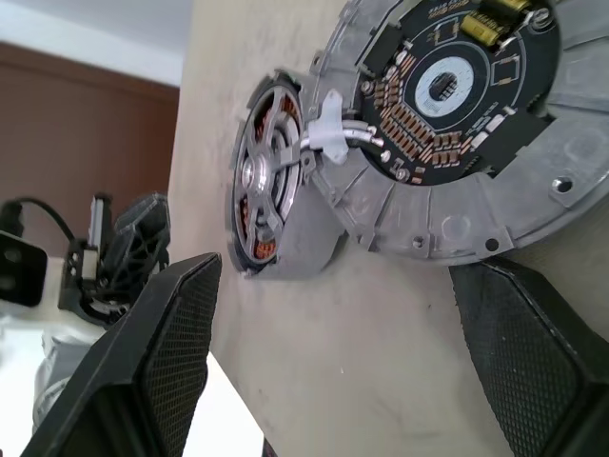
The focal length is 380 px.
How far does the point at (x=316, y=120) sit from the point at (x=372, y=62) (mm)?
They're about 24 millimetres apart.

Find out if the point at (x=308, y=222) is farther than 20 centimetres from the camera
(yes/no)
no

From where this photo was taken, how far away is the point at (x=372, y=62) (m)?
It's about 0.115 metres away.

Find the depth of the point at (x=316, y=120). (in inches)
It's 4.8 inches away.

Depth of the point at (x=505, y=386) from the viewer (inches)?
Looks like 2.9 inches.

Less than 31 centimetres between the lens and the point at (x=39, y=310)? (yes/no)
yes

